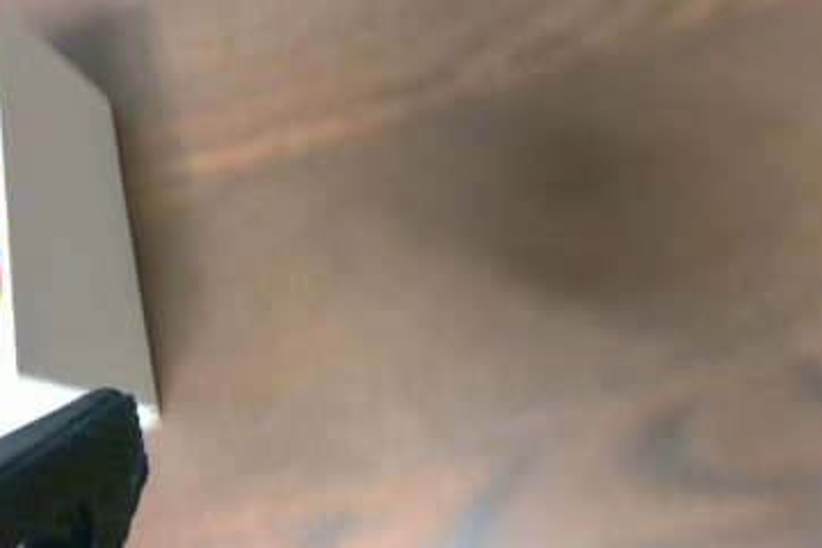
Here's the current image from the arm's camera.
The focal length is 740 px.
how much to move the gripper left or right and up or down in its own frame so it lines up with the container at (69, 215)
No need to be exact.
7 inches left / 3 inches down.
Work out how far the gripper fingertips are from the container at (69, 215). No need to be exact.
12 inches.
